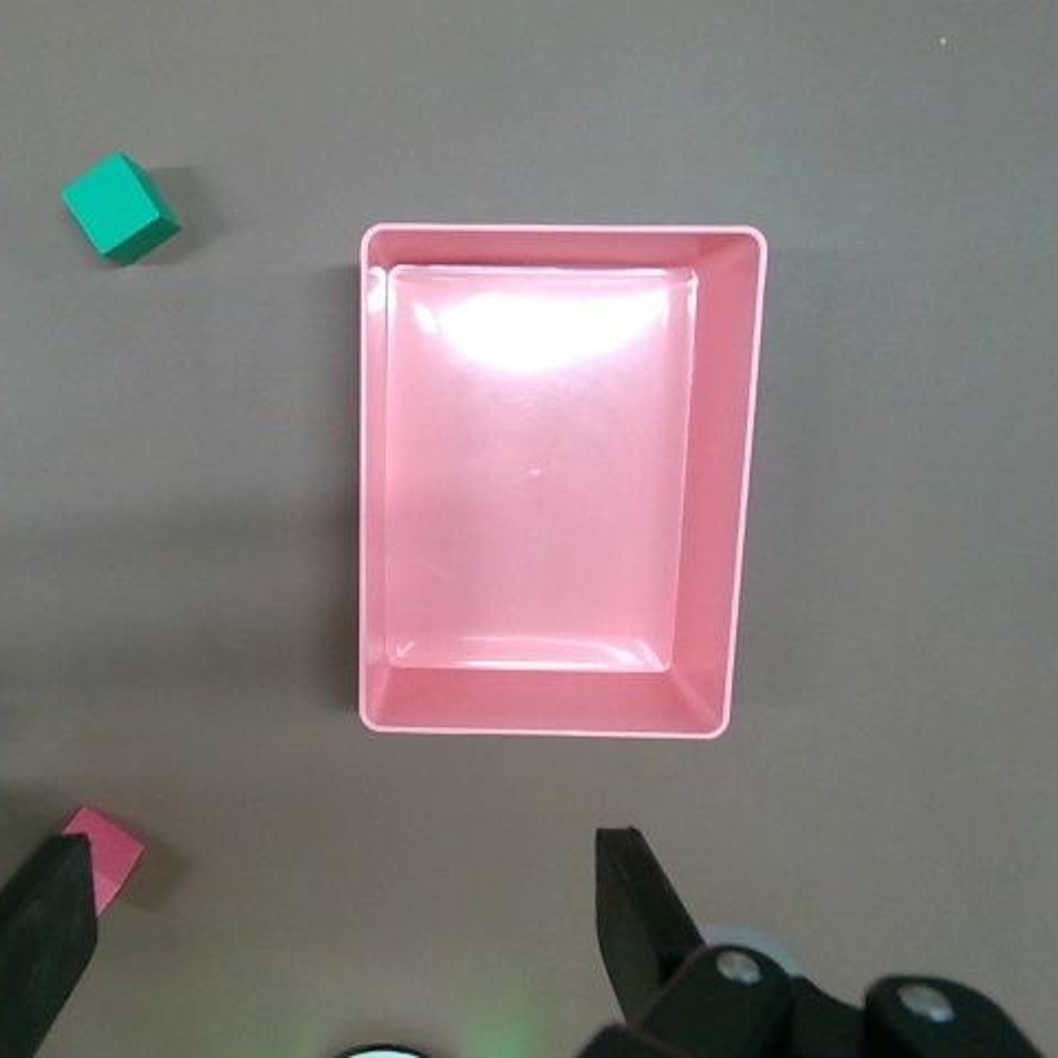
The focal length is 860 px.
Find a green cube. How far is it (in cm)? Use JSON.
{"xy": [115, 199], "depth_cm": 56.0}
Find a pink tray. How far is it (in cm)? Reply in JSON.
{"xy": [560, 373], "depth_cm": 61.6}
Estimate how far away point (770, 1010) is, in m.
0.096
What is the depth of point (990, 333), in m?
0.599
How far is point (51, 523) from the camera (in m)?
0.659
